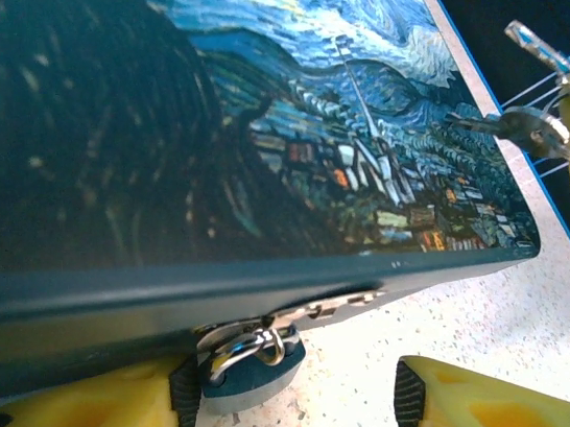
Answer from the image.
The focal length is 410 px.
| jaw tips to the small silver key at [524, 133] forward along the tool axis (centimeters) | 2 |
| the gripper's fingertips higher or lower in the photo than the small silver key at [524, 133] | lower |
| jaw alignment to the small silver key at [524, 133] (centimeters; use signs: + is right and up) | 5, 5 |
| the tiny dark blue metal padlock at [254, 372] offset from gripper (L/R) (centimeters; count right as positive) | -1 |
